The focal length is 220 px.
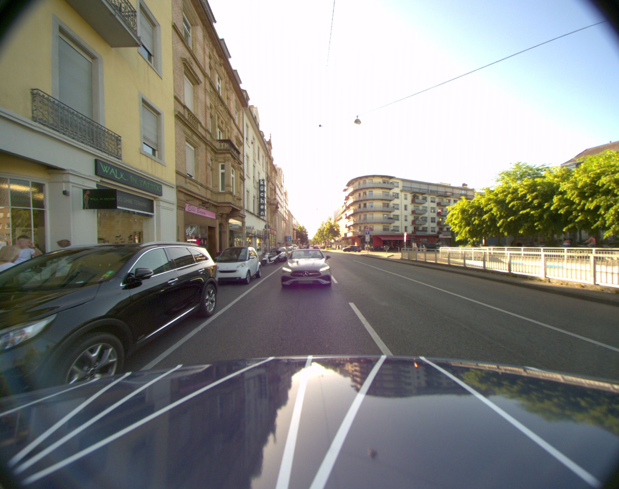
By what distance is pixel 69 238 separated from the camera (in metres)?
6.18

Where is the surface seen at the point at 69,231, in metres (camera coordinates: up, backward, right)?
(0.45, -6.17, -6.84)

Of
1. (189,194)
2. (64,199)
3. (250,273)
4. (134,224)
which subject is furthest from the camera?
(189,194)

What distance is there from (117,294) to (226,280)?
19.4 ft

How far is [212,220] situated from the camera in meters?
15.0

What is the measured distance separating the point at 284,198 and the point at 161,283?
192 ft

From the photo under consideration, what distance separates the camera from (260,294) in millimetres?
7565

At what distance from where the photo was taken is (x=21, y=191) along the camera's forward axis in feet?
21.5

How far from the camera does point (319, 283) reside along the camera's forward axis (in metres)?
7.36

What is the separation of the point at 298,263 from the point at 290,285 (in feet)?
3.64

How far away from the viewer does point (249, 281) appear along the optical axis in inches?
357

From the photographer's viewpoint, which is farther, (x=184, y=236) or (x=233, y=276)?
(x=184, y=236)

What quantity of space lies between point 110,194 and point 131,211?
101 inches

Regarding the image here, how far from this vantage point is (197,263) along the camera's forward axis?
15.8 feet

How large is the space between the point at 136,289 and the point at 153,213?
8.72 metres

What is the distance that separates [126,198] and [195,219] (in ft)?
14.5

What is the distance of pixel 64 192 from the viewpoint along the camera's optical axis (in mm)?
6077

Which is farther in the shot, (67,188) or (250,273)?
(250,273)

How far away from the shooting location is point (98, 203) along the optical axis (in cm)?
641

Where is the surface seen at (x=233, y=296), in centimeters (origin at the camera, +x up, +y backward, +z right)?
(-167, -737, -263)

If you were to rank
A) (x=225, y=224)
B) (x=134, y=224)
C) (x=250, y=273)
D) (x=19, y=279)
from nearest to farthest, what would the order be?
(x=19, y=279) < (x=250, y=273) < (x=134, y=224) < (x=225, y=224)

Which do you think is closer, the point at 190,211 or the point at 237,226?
the point at 190,211

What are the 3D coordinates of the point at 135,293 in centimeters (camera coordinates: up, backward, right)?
(-61, -281, -226)
